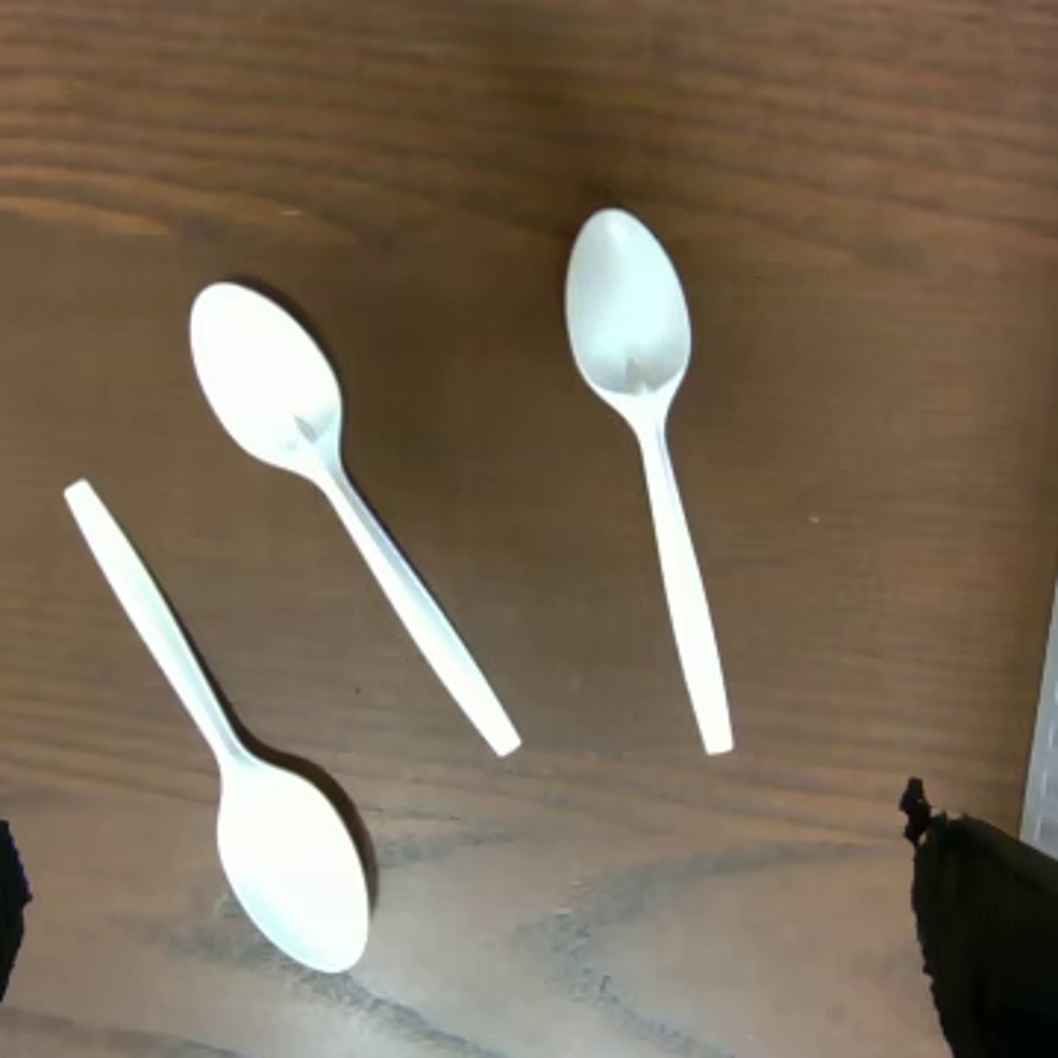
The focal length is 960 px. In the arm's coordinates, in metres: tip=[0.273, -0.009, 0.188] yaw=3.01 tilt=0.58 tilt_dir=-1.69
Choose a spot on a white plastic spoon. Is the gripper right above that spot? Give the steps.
White plastic spoon: pixel (630, 321)
Where the gripper would land: (459, 723)
Offset right in the picture ≈ 0.051 m
Offset up in the picture ≈ 0.124 m
Picture right, in the arm's axes = (cos(yaw), sin(yaw)) = (cos(3.01), sin(3.01)) = (-0.991, 0.131)
Picture up, in the arm's axes = (-sin(yaw), cos(yaw)) = (-0.131, -0.991)
Move = offset right · picture right + offset up · picture up = 0.051 · (-0.991, 0.131) + 0.124 · (-0.131, -0.991) = (-0.067, -0.116) m
Target = tip + move = (0.273, -0.009) + (-0.067, -0.116) = (0.206, -0.125) m
Distance to move = √((-0.067)² + (-0.116)²) = 0.134 m
Lined up (within 0.02 m)? 0.134 ≥ 0.02, so no
